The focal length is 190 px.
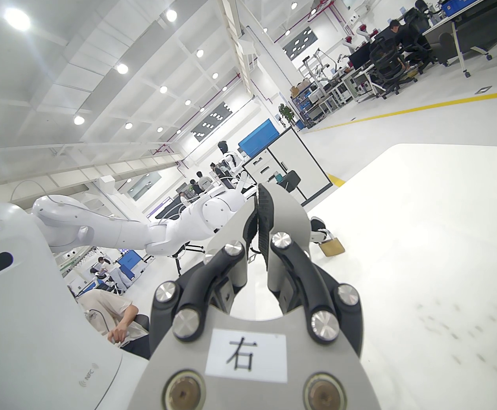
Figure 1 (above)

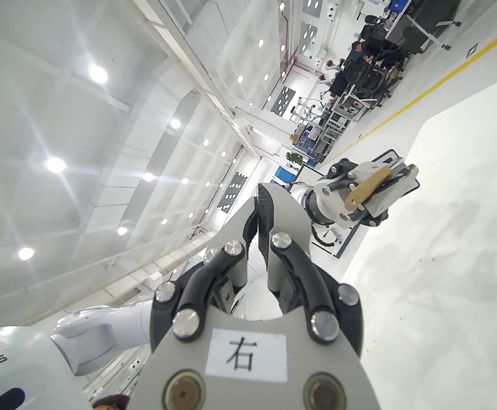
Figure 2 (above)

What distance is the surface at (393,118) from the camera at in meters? 2.75
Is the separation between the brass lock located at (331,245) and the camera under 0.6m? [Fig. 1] yes
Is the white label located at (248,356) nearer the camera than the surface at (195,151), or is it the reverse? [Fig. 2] white label located at (248,356)
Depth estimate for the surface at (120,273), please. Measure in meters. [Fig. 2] 4.78
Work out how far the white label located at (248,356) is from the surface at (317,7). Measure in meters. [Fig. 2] 7.34
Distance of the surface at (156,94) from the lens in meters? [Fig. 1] 4.40
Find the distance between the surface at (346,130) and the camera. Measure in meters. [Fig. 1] 3.74
